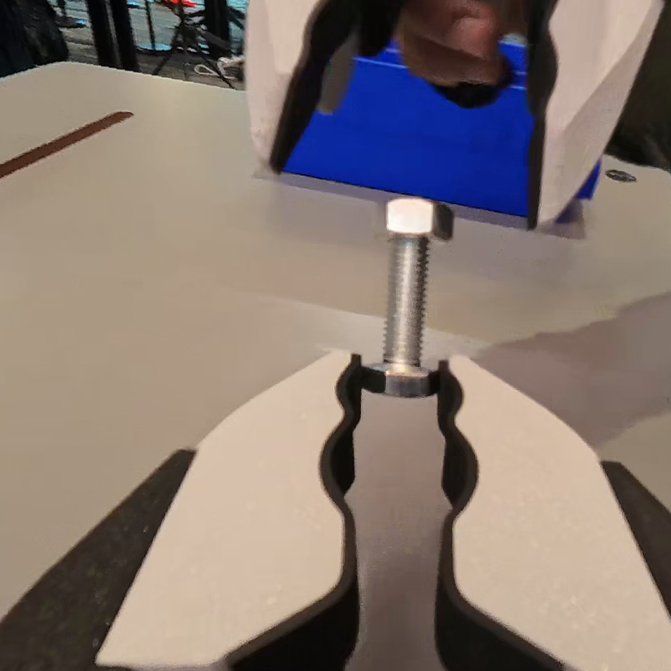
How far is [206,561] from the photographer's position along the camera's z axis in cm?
7.4

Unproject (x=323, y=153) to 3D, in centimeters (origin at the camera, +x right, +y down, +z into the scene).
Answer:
(-0.5, -15.3, 52.4)

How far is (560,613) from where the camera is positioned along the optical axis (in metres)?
0.063

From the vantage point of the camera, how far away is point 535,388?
0.304m

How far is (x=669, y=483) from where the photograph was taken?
0.814 feet

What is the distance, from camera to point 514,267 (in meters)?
0.425

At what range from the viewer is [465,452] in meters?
0.093

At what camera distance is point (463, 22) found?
0.197 m

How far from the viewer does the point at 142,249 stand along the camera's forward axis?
412 mm

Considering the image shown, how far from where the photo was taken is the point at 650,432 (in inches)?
10.92

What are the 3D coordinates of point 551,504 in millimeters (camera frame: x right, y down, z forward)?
(33, 26, 79)
